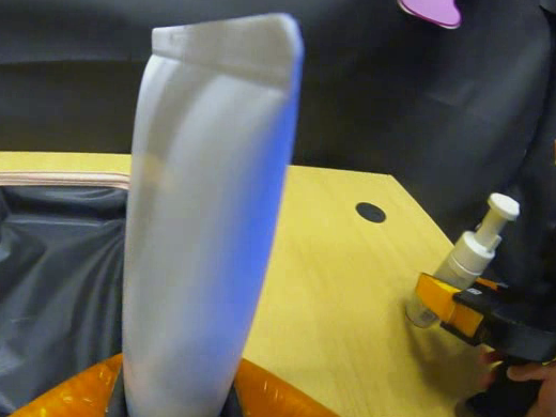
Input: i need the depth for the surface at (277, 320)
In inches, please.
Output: 12.5 inches
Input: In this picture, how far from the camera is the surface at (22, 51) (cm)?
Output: 33.2 centimeters
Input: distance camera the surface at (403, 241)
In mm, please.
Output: 498 millimeters
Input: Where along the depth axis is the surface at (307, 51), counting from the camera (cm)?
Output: 46.1 centimeters
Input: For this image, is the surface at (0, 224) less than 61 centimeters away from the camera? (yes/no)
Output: yes
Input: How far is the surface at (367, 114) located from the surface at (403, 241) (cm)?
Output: 24.4 centimeters
